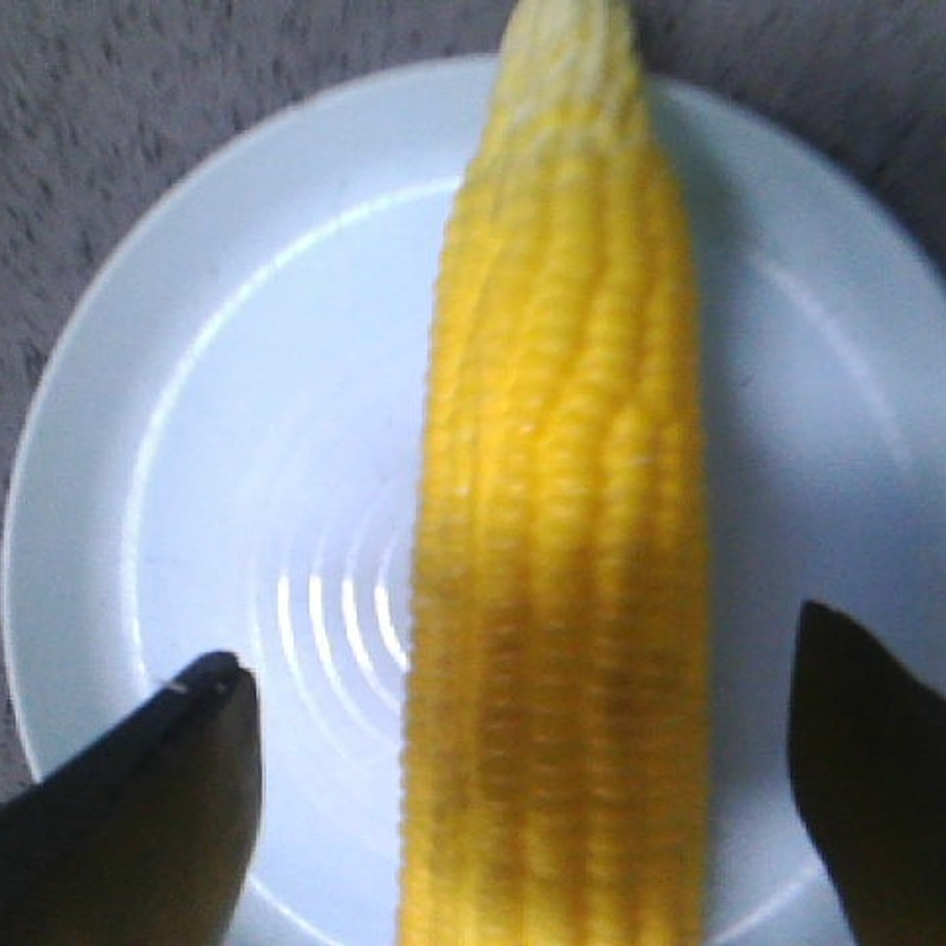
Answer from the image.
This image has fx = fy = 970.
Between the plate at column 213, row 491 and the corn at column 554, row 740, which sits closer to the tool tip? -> The corn
